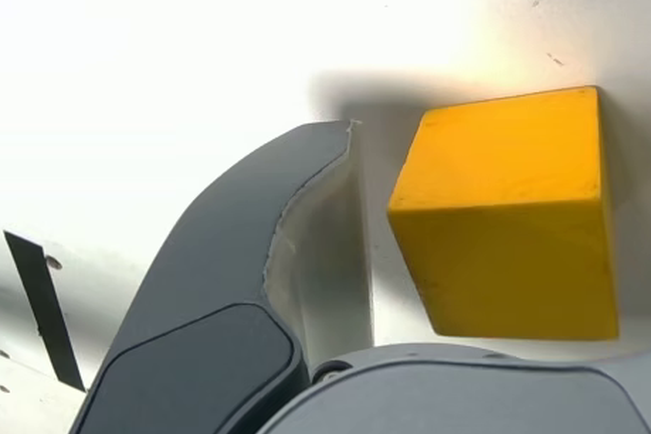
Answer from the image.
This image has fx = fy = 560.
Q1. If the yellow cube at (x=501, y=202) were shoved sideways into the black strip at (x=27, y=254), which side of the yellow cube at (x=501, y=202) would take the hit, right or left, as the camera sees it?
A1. left

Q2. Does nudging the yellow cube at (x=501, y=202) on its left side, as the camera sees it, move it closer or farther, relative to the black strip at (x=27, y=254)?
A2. farther

